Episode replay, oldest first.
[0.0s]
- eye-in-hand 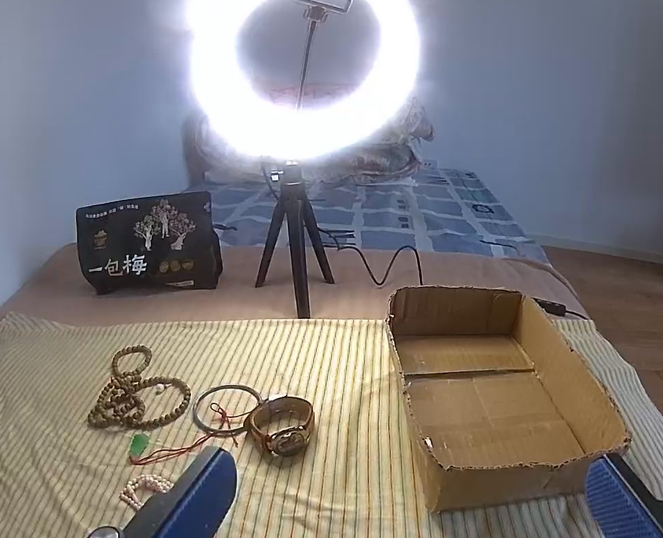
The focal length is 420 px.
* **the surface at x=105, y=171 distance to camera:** 92.1 cm
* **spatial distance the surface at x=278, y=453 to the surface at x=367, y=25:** 47.4 cm
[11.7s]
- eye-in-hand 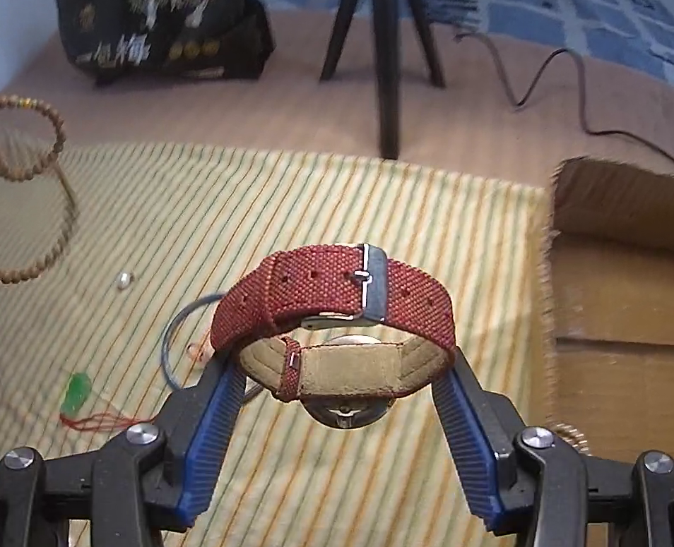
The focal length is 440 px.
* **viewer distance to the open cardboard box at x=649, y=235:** 24.2 cm
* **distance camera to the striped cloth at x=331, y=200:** 29.7 cm
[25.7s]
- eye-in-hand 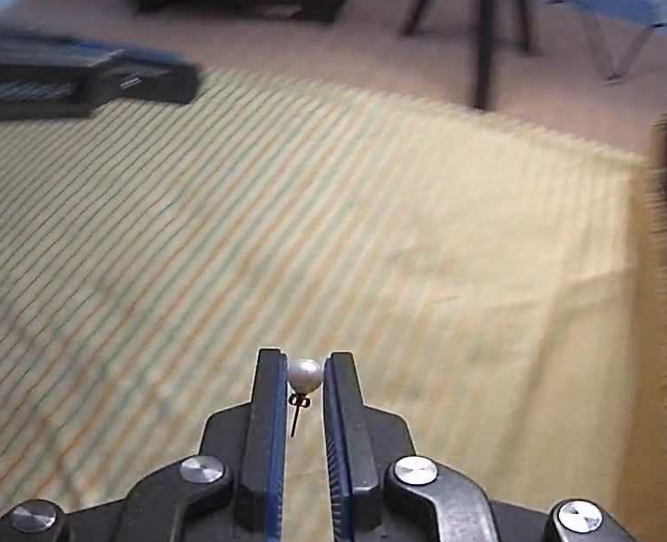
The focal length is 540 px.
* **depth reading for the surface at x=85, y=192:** 31.3 cm
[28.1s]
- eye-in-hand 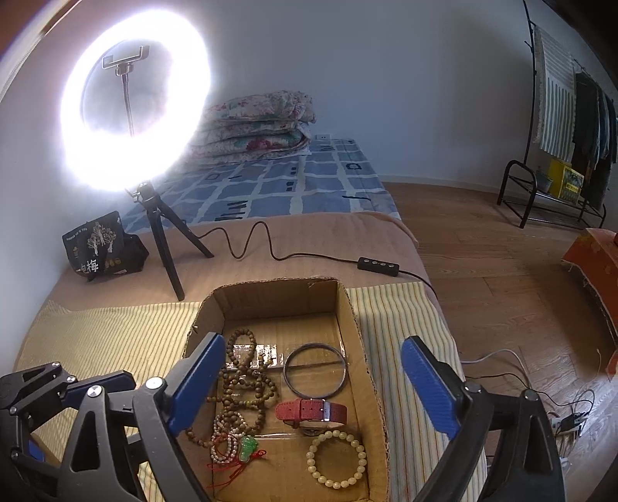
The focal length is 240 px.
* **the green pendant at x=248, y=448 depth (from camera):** 18.3 cm
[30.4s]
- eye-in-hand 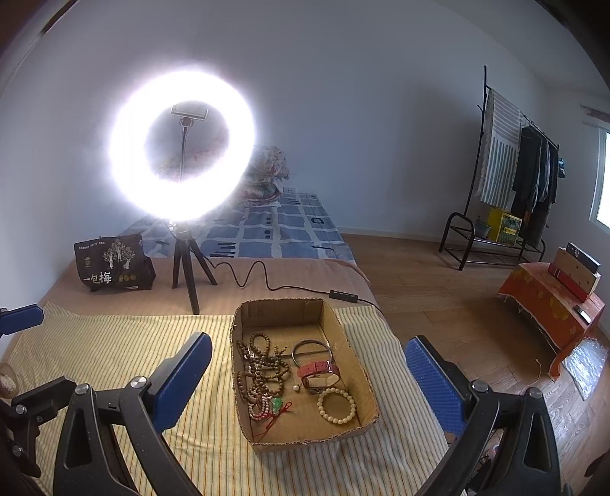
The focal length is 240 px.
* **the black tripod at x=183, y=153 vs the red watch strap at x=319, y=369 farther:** the black tripod
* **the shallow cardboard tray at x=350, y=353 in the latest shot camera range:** 34.8 cm
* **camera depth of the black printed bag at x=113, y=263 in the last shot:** 44.5 cm
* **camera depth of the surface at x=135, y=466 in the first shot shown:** 31.7 cm
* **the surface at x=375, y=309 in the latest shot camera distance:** 52.9 cm
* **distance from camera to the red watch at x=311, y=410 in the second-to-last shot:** 17.3 cm
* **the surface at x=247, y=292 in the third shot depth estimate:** 26.7 cm
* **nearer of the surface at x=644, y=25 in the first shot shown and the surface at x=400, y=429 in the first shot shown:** the surface at x=400, y=429 in the first shot shown
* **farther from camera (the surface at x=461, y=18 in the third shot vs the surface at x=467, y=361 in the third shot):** the surface at x=461, y=18 in the third shot
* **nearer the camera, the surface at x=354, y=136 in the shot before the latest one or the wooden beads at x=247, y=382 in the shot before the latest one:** the wooden beads at x=247, y=382 in the shot before the latest one
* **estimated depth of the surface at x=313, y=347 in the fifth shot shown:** 41.1 cm
